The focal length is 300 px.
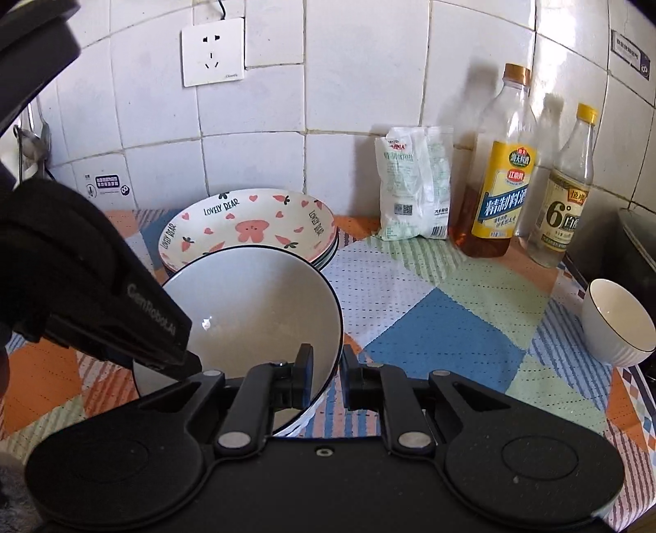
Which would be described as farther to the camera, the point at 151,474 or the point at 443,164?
the point at 443,164

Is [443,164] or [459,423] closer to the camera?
[459,423]

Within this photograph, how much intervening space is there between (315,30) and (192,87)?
0.184 metres

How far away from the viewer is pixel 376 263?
0.360 metres

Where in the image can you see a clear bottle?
[568,193]

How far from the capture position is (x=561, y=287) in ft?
1.106

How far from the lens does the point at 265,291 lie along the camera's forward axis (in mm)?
174

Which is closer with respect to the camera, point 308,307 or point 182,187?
point 308,307

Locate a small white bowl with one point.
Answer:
(615, 324)

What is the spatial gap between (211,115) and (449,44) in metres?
0.333

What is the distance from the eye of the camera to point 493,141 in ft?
0.970

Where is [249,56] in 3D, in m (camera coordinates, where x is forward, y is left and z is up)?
(0.304, 0.095, 0.292)

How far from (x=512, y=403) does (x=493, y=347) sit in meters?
0.233

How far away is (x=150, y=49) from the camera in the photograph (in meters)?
0.285

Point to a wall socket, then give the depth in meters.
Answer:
(213, 51), 0.293 meters

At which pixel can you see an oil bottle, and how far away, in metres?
(502, 181), 0.307 metres

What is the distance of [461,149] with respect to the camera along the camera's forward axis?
1.183 ft

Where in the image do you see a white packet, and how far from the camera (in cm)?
(414, 185), 35.1 cm

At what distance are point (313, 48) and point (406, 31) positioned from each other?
0.389 ft

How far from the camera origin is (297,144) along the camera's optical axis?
1.262 feet

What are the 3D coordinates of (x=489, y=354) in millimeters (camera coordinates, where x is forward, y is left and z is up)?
(256, -160, -69)

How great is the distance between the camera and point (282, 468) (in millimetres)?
50
